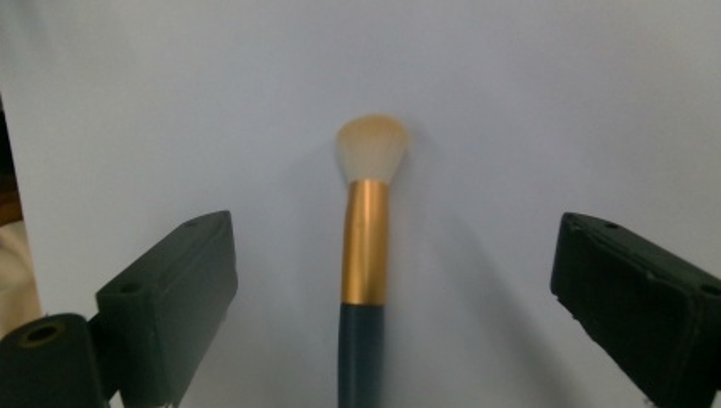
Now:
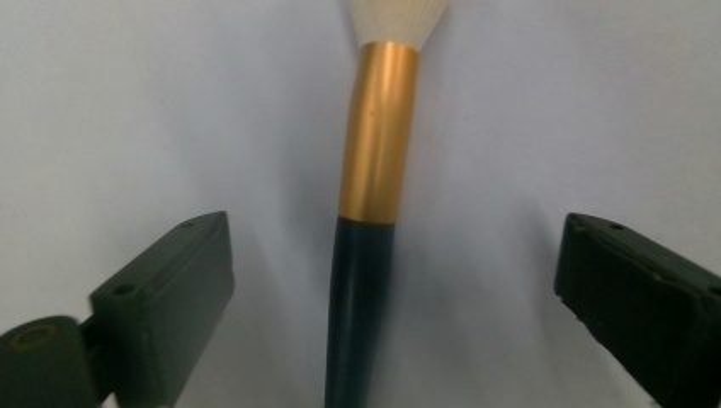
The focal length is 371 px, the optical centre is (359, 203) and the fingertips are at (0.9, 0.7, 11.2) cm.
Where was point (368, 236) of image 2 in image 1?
[364, 318]
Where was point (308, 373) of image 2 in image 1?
out of view
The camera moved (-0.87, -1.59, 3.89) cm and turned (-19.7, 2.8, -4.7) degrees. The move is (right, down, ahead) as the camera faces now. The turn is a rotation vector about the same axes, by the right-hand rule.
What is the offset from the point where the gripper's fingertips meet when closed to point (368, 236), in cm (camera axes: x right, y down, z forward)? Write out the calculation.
In image 1: (364, 318)
Lens distortion: small
With the camera's turn undone = (364, 318) rotated by (19.7, -2.8, 4.7) degrees = (342, 186)
Parallax in y = 186 - 236 = -50 px
Pixels from centre = 186 - 203 = -17 px
Depth = (focal length · move down - pixels from centre · move ahead) / parallax = (371 · (-1.59) - (-17) · 3.89) / (-50) = (-589.89 - (-66.13)) / (-50) = -523.76 / (-50) = 10.5 cm
Right of the camera = (x - centre x) · depth / focal length = (368 - 359) · 10.5 / 371 = 0.3 cm
Down from the camera = (y - centre y) · depth / focal length = (236 - 203) · 10.5 / 371 = 0.9 cm
Offset = (right, down, depth) - fingertips = (0.3, 0.9, 10.5) - (0.9, 0.7, 11.2) = (-0.6, 0.2, -0.7) cm
Between the fingers? yes
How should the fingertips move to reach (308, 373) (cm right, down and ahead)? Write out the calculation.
In image 1: out of view, so can't triangulate
Depth by eye ≈ 12.1 cm
Right of the camera = (x - centre x) · depth / focal length = (308 - 359) · 12.1 / 371 = -1.7 cm
Down from the camera = (y - centre y) · depth / focal length = (373 - 203) · 12.1 / 371 = 5.5 cm
Offset = (right, down, depth) - fingertips = (-1.7, 5.5, 12.1) - (0.9, 0.7, 11.2) = (-2.6, 4.8, 0.9) cm
Between the fingers? no
